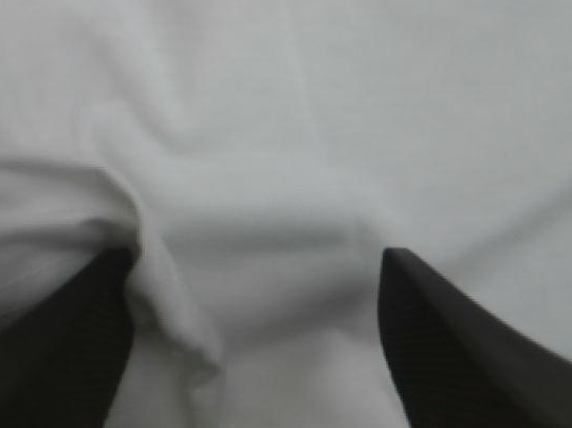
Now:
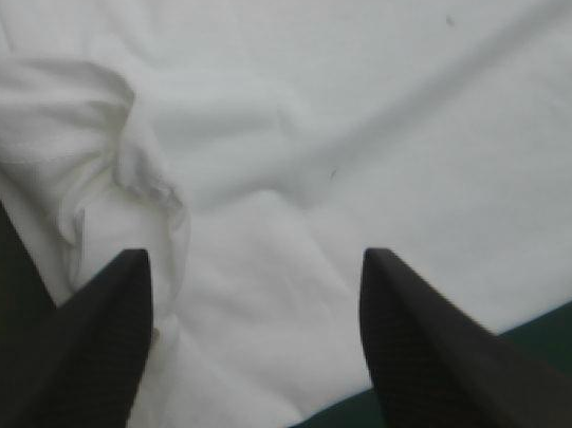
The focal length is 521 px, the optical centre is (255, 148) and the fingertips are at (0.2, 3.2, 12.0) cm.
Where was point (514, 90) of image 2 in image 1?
out of view
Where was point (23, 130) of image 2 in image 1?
out of view
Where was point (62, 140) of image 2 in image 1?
[39, 275]
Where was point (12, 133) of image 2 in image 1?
out of view
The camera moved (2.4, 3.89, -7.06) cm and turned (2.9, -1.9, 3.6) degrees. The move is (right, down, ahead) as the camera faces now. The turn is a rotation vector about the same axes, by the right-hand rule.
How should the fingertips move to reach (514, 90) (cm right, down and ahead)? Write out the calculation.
Match in image 1: out of view, so can't triangulate
Depth by eye ~ 22.8 cm
Right of the camera = (x - centre x) * depth / focal length = (514 - 255) * 22.8 / 521 = 11.3 cm
Down from the camera = (y - centre y) * depth / focal length = (90 - 148) * 22.8 / 521 = -2.5 cm
From the fingertips = (right, down, depth) - fingertips = (11.3, -2.5, 22.8) - (0.2, 3.2, 12.0) = (11.1, -5.7, 10.8) cm
Would closing now pinch that exact spot? no
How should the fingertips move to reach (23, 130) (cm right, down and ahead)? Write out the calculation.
Match in image 1: out of view, so can't triangulate
Depth by eye ~ 16.2 cm
Right of the camera = (x - centre x) * depth / focal length = (23 - 255) * 16.2 / 521 = -7.2 cm
Down from the camera = (y - centre y) * depth / focal length = (130 - 148) * 16.2 / 521 = -0.6 cm
From the fingertips = (right, down, depth) - fingertips = (-7.2, -0.6, 16.2) - (0.2, 3.2, 12.0) = (-7.4, -3.8, 4.2) cm
Would closing now pinch that exact spot? no
